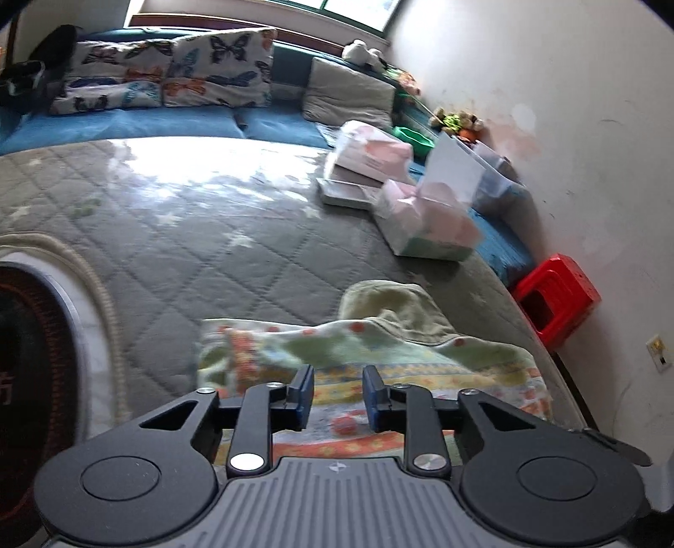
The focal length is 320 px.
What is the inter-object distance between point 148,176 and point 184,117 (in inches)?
43.58

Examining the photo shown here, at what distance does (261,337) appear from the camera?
0.187m

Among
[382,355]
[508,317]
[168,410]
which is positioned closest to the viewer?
[168,410]

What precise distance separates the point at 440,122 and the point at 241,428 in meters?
2.045

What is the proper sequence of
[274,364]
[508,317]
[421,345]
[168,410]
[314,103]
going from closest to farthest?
[168,410] → [274,364] → [421,345] → [508,317] → [314,103]

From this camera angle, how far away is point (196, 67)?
112.7 cm

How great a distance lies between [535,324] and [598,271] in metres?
0.461

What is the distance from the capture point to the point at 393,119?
1.838 m

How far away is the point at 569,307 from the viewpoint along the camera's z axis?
1012 mm

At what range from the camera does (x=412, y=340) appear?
0.789 ft

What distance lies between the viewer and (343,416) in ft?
0.577

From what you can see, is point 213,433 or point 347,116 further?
point 347,116

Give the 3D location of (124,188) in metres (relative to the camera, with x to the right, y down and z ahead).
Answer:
(-0.222, -0.111, 0.252)

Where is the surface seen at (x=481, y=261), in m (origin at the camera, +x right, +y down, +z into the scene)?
(0.213, -0.052, 0.434)

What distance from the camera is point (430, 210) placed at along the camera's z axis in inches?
12.70

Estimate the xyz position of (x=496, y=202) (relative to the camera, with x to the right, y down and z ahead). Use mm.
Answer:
(804, -482, 1410)

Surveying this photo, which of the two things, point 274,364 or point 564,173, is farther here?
point 564,173

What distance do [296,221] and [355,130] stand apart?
0.728ft

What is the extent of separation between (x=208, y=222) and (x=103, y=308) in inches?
5.14

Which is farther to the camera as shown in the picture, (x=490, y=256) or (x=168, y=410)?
(x=490, y=256)

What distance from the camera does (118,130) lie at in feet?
2.735

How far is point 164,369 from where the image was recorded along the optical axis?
0.169m

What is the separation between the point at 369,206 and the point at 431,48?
2.319 meters
